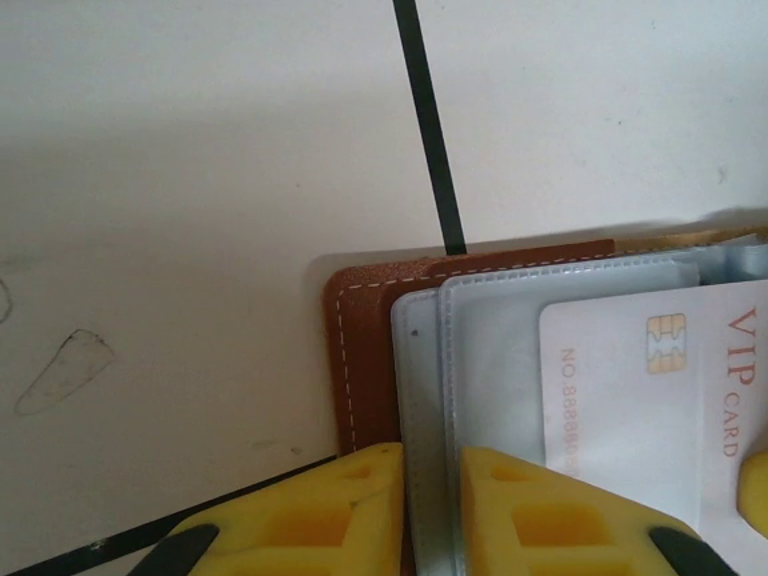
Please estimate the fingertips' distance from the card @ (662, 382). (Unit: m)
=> 0.047m
